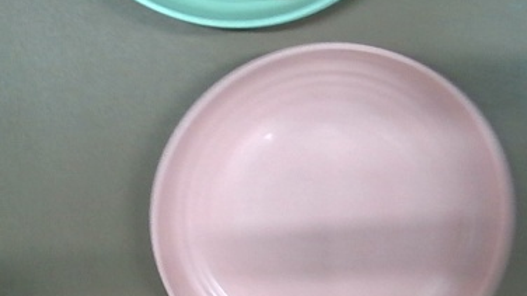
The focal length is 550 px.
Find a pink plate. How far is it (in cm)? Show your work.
Location: (331, 216)
Edges: (150, 216), (512, 216)
Size in the image = 512 - 150 = 362 px
Actual size ≈ 20.5 cm
Depth = focal length · actual size / size in the image = 550 · 20.5 / 362 = 31.1 cm
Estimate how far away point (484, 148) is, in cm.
30.1
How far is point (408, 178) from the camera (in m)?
0.32
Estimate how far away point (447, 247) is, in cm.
32.9
